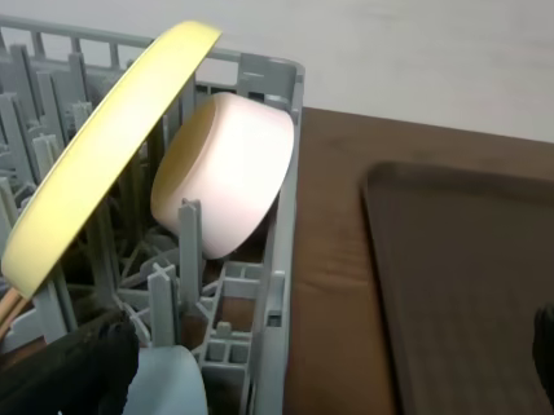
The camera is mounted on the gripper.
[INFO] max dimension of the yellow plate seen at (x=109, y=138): 0.15 metres
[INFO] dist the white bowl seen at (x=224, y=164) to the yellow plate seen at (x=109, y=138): 0.09 metres
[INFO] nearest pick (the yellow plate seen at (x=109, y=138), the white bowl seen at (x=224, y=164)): the yellow plate
